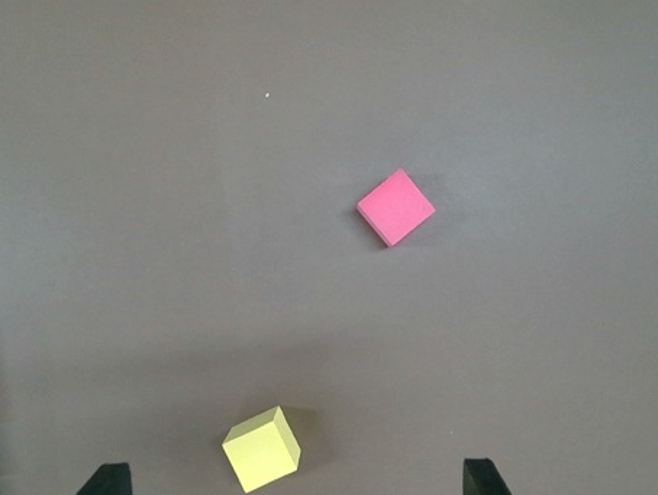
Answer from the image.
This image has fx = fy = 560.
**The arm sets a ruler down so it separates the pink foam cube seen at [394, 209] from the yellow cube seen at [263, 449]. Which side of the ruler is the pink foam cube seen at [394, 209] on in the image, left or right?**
right

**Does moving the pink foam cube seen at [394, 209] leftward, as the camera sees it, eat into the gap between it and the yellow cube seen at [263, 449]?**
yes

